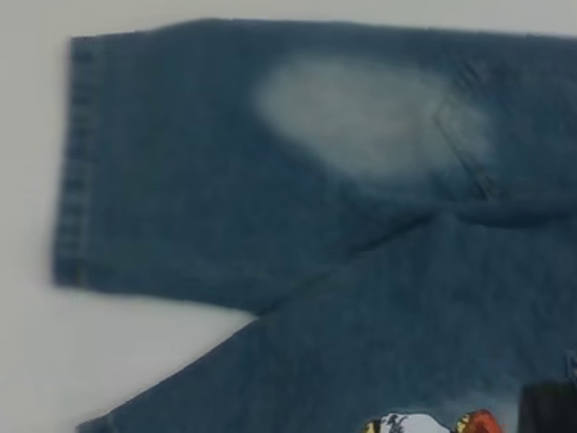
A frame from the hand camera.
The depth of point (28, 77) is 24.2 inches.
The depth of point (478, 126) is 24.9 inches.
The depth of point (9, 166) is 22.6 inches.
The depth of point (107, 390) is 19.7 inches.
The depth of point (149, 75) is 24.4 inches.
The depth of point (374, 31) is 26.2 inches.
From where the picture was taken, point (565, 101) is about 25.7 inches away.
